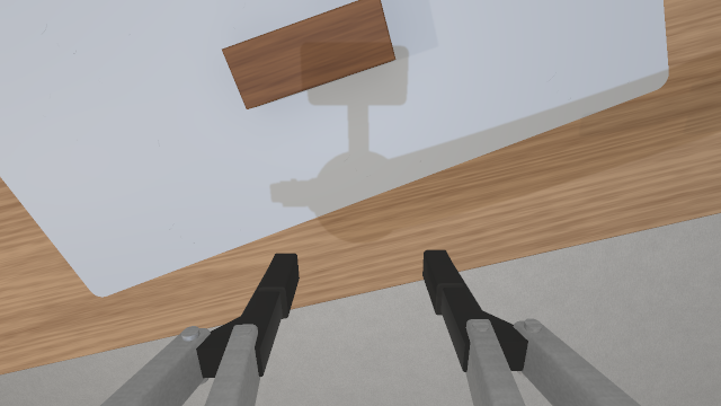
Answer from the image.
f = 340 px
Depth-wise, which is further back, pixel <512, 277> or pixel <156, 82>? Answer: Pixel <512, 277>
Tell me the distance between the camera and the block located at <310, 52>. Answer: 8.7 inches
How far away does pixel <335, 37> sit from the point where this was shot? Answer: 8.6 inches
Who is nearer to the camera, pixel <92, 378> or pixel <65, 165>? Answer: Pixel <65, 165>
